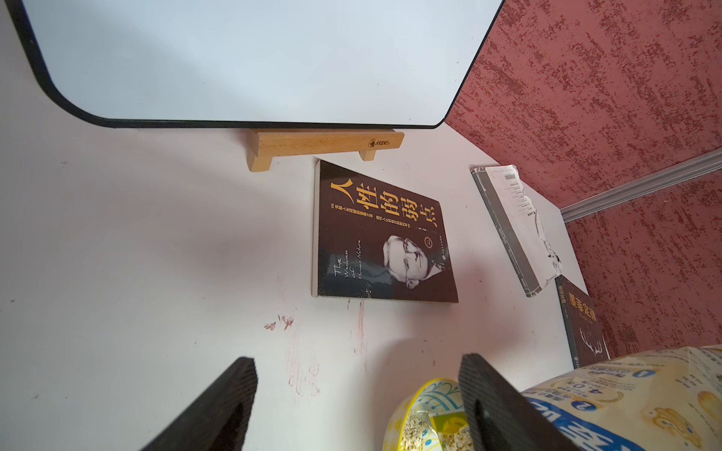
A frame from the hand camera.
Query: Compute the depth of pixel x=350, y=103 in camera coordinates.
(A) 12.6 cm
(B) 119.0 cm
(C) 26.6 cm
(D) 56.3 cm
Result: C
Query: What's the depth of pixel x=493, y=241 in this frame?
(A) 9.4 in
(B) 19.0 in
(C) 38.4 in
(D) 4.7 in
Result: B
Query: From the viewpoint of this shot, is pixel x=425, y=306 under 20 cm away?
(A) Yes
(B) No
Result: B
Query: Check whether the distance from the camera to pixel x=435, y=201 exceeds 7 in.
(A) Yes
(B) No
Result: A
